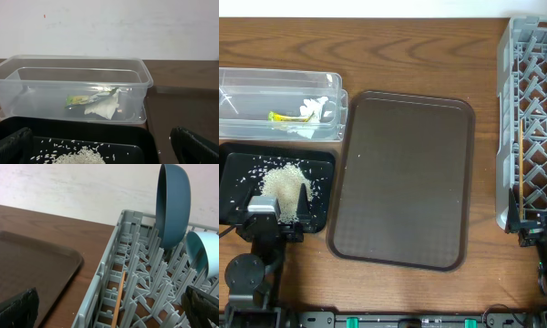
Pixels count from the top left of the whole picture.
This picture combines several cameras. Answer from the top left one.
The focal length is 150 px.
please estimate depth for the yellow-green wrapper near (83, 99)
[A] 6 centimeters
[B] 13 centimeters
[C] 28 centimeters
[C] 28 centimeters

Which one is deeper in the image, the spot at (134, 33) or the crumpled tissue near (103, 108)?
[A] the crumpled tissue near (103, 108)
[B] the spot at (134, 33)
[B] the spot at (134, 33)

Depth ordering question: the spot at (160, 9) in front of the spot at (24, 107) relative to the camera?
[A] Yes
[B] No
[B] No

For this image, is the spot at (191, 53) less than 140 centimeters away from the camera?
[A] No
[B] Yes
[B] Yes

